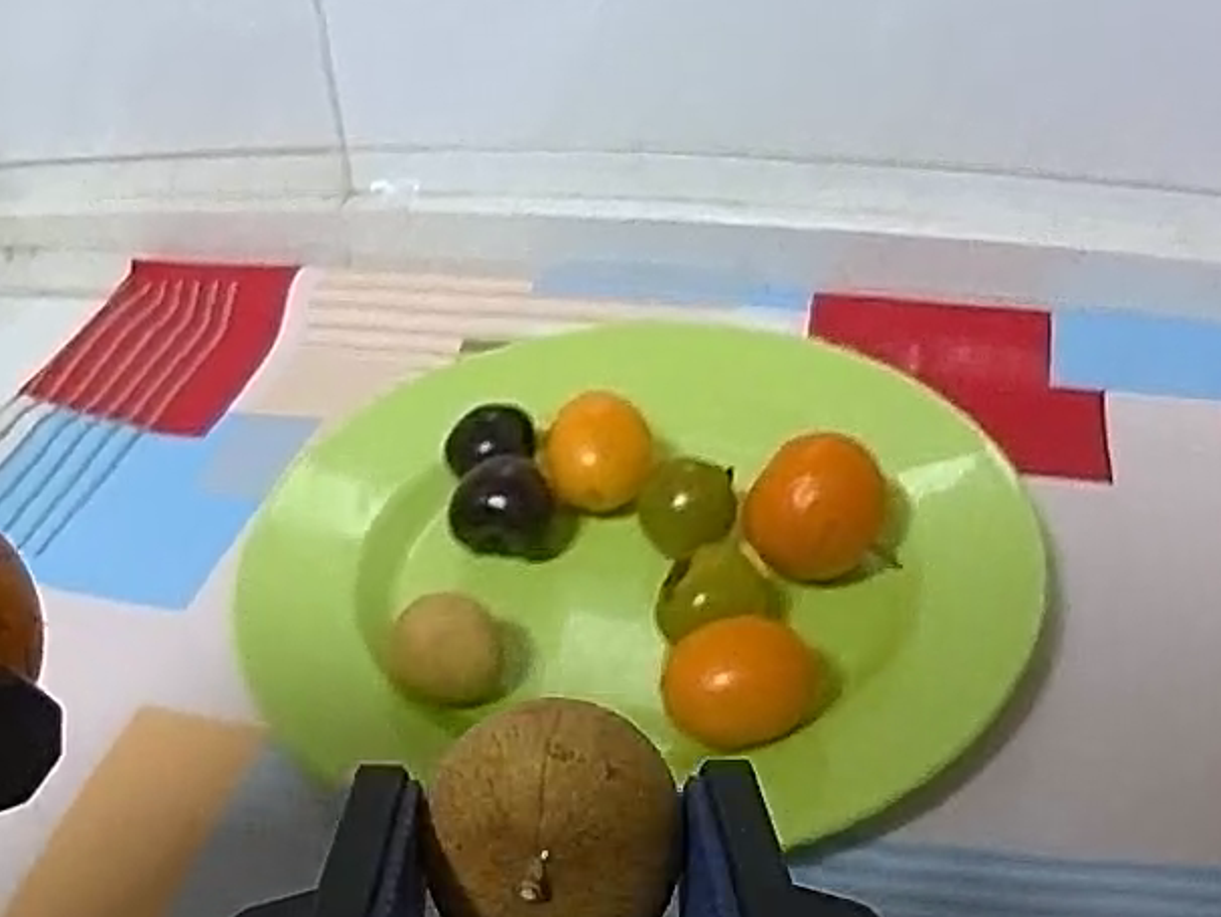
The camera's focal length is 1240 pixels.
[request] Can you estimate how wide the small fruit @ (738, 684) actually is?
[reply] 0.037 metres.
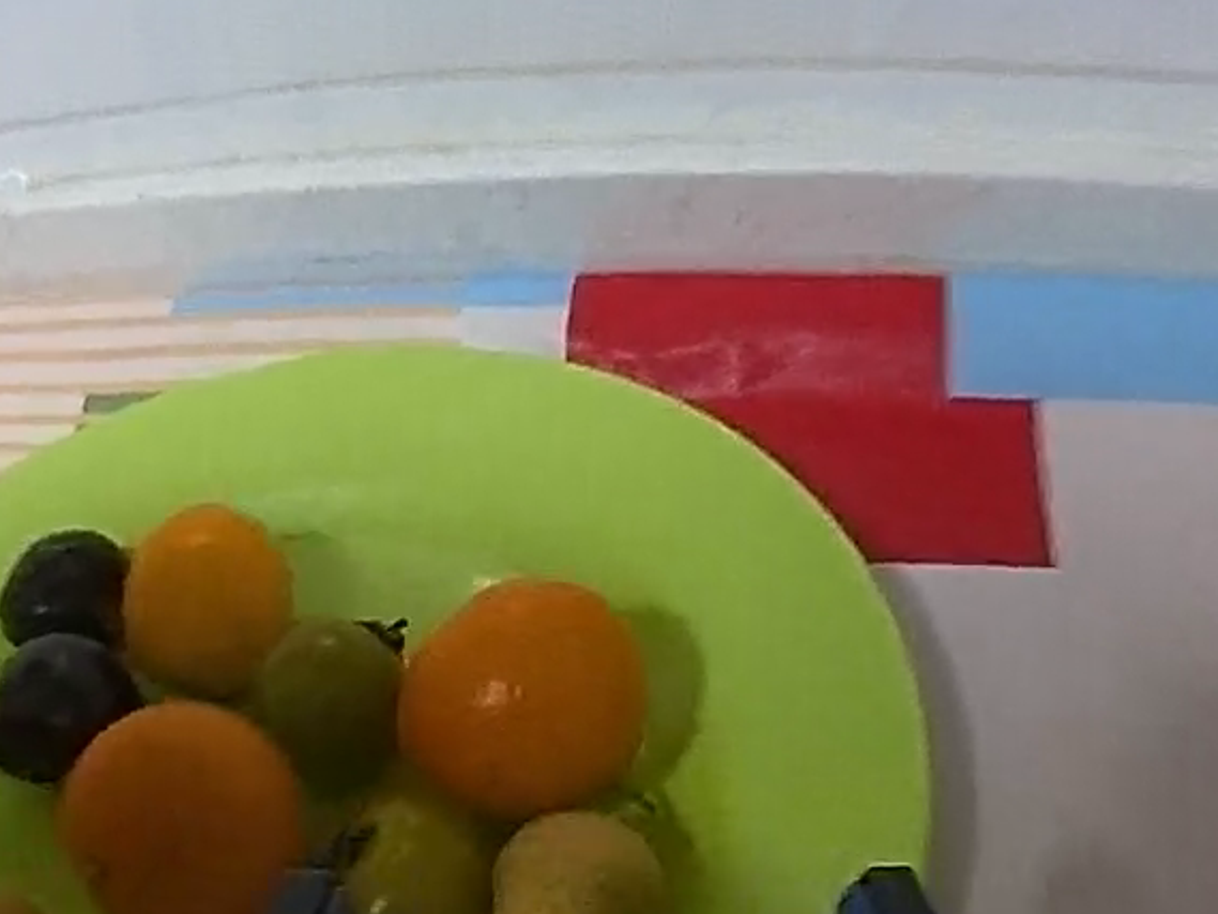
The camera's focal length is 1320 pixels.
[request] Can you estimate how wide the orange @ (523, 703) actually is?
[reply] 0.037 metres.
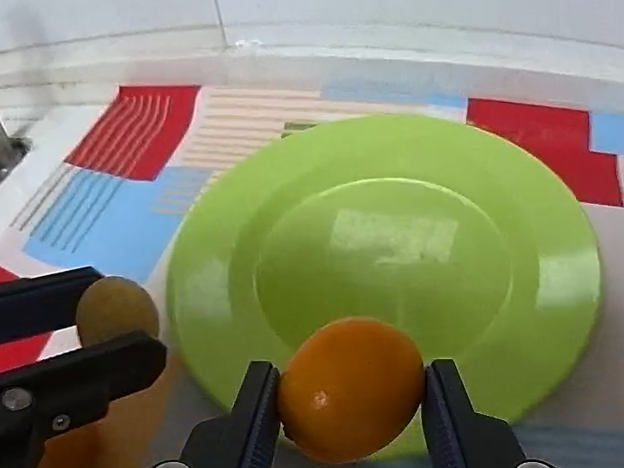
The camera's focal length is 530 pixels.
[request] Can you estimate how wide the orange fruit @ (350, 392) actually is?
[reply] 0.033 metres.
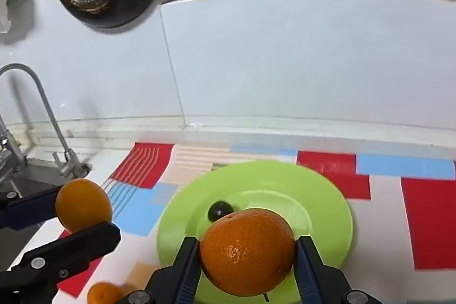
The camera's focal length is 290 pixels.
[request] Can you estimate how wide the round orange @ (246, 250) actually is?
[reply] 0.038 metres.
